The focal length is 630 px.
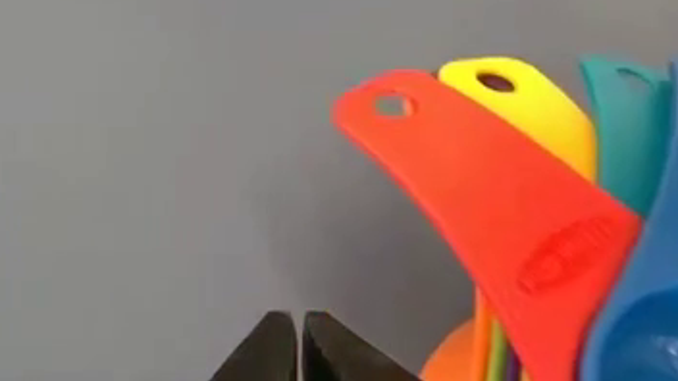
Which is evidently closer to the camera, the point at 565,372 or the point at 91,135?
the point at 565,372

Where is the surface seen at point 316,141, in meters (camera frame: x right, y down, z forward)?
(-0.007, -0.015, 0.193)

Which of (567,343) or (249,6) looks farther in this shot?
(249,6)

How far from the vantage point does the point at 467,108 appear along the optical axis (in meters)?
0.137

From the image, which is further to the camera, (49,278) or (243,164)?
(243,164)

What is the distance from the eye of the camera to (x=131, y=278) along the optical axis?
0.520ft

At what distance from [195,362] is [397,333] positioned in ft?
0.185

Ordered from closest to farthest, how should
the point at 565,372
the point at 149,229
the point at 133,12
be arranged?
the point at 565,372
the point at 149,229
the point at 133,12

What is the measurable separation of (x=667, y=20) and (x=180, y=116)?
0.627 feet

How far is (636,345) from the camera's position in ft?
0.385

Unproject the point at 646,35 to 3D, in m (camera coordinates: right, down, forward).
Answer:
(0.112, -0.057, 0.254)

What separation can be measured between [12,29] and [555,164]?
15.4cm

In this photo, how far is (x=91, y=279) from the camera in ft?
0.509

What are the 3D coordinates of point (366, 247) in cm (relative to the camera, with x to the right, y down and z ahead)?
(0.7, 1.7, 18.3)

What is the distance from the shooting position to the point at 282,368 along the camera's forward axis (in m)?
0.079

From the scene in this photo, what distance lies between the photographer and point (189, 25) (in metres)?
0.197

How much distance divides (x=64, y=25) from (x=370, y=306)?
0.409 ft

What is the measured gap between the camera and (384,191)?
19.2 cm

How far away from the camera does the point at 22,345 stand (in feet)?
0.469

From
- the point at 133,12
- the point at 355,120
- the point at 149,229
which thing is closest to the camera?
the point at 355,120

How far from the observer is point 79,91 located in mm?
176

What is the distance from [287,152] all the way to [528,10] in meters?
0.112
